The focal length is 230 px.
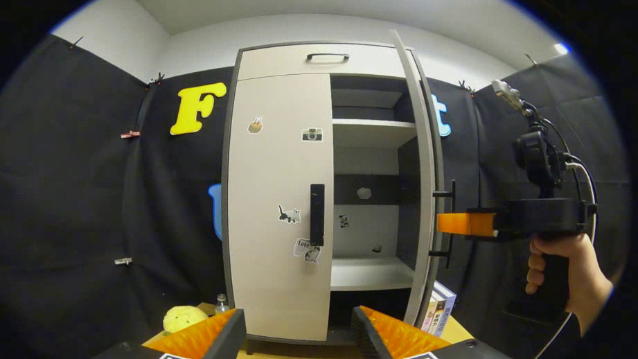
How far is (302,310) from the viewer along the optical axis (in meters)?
0.475

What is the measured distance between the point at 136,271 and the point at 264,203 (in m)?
0.986

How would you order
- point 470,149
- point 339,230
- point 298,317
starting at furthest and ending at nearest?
point 470,149, point 339,230, point 298,317

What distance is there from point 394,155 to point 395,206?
21.5cm

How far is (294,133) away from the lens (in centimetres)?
52.1

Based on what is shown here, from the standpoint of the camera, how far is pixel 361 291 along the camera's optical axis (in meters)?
0.655

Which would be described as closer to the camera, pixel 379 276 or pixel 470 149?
pixel 379 276

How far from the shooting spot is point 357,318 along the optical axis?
0.121m

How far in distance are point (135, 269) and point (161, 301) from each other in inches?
9.76

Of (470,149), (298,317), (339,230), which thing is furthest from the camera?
(470,149)

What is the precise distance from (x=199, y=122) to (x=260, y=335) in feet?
3.402

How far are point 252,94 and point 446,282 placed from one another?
49.72 inches

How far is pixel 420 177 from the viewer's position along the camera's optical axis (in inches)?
23.23

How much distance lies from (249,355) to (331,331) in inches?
11.82

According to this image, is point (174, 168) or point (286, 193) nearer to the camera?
point (286, 193)

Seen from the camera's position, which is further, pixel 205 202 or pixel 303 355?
pixel 205 202

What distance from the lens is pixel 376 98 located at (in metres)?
0.697

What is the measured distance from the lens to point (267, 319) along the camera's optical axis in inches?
18.70

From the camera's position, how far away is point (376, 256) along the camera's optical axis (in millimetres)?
765

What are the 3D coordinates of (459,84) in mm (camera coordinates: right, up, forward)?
(860, 688, 1035)

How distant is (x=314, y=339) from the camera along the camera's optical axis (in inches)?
18.23

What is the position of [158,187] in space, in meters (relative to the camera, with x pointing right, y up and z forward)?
(-0.776, -0.017, 0.875)

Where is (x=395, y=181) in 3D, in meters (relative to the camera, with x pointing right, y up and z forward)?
(0.285, -0.001, 0.787)
